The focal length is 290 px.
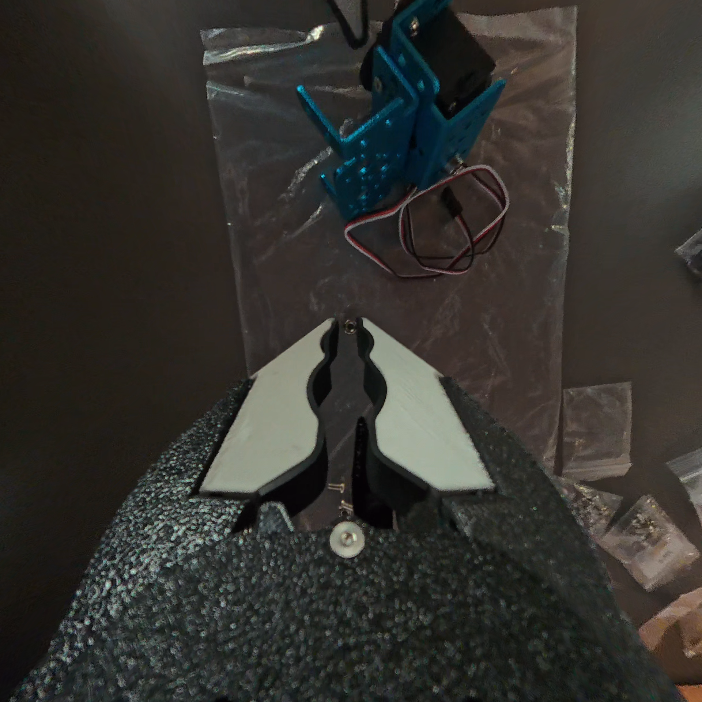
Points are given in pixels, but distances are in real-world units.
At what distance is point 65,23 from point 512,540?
0.836ft

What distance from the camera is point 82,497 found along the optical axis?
17.1cm

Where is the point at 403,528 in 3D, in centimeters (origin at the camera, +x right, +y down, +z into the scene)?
(1.0, 3.4, 5.6)

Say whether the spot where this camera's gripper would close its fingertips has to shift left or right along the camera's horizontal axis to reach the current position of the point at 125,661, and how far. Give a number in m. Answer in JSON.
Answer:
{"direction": "left", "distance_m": 0.029}

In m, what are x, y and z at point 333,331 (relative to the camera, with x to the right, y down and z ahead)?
(-0.007, -0.008, 0.124)

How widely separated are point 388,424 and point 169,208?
0.500ft

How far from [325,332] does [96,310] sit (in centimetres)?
12.9

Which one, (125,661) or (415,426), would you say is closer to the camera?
(125,661)

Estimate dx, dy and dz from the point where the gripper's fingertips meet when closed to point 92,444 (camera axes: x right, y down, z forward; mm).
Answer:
(-145, 68, 14)

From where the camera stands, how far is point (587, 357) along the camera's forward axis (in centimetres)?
16.8

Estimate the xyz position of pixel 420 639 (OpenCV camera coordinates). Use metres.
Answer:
(0.010, 0.040, 0.041)

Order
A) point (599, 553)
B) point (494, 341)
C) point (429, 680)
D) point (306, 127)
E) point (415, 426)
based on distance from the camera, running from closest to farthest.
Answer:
point (429, 680)
point (415, 426)
point (306, 127)
point (494, 341)
point (599, 553)

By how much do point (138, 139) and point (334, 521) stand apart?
0.749ft

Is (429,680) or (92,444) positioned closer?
(429,680)

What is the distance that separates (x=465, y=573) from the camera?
4.7cm

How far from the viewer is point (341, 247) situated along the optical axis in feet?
0.503

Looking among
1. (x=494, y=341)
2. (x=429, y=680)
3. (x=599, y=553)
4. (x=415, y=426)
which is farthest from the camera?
(x=599, y=553)

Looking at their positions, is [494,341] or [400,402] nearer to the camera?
[400,402]

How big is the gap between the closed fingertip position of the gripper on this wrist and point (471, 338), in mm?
69

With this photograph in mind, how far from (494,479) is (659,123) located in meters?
0.207

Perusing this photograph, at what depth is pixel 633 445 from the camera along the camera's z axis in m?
0.177

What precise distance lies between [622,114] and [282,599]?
0.779ft

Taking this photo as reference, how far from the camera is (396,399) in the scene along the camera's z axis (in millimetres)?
87

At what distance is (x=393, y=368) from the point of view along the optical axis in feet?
0.325

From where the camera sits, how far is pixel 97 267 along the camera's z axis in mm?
151

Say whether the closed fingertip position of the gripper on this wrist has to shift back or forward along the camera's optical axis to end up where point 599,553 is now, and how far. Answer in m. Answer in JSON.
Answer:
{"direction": "forward", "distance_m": 0.036}

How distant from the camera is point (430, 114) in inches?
3.84
